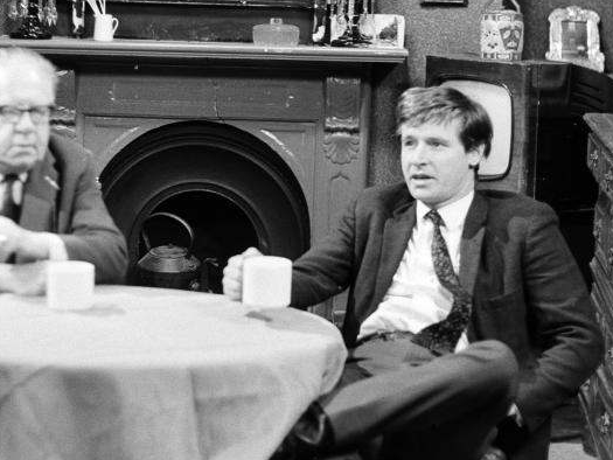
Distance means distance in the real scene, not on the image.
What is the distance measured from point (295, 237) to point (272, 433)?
308cm

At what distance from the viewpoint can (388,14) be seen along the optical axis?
17.9 ft

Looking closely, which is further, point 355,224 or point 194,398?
point 355,224

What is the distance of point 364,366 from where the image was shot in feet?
10.6

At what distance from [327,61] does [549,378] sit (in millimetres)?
2404

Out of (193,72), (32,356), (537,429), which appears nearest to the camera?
(32,356)

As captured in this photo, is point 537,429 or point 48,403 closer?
point 48,403

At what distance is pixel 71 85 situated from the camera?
5364 millimetres

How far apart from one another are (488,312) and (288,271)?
600 millimetres

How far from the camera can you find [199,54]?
5218mm

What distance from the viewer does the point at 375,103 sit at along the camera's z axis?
18.0 feet

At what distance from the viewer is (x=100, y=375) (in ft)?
8.18

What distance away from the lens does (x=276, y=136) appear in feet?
17.9

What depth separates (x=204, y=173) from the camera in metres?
5.66

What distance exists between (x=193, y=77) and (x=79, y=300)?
8.86 ft

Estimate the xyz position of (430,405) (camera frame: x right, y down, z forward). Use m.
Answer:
(0.25, 0.36, 2.90)

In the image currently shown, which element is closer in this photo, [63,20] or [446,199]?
[446,199]

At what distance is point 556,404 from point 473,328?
0.25 meters

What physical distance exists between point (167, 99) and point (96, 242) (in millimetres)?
2506

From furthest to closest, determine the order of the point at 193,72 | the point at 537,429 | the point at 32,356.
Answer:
the point at 193,72 > the point at 537,429 > the point at 32,356

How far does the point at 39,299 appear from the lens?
112 inches

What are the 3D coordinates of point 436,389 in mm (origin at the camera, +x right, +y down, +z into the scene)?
(265, 326, 2890)

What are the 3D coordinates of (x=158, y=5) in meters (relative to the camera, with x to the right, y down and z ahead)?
(-0.58, -0.88, 5.47)
